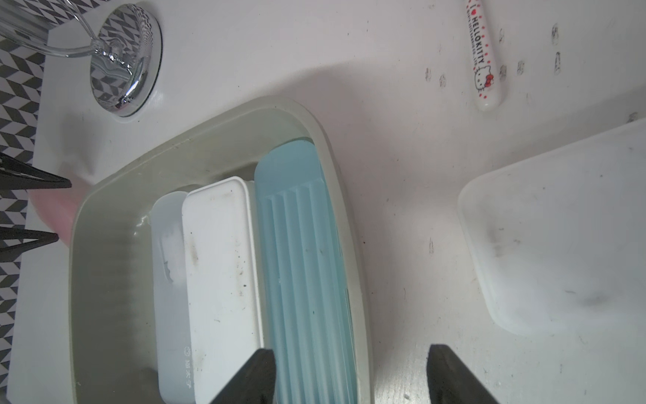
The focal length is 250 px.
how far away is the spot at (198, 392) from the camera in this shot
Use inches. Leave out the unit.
9

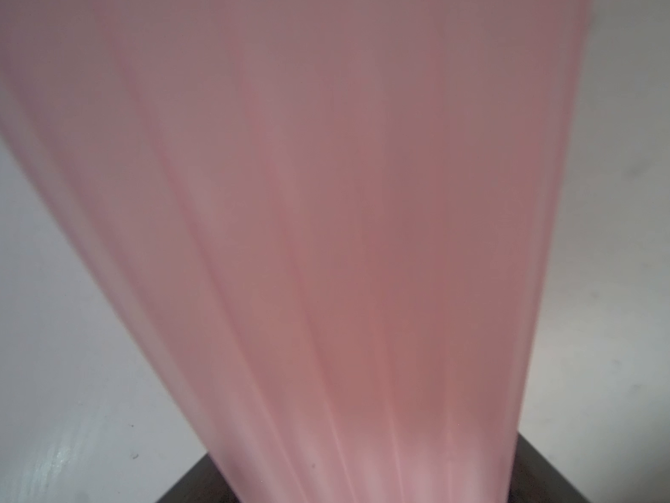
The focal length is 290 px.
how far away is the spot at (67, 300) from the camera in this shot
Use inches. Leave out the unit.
5

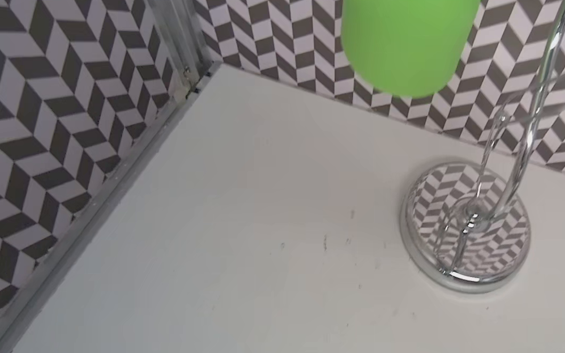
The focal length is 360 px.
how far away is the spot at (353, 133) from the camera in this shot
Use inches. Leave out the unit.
18

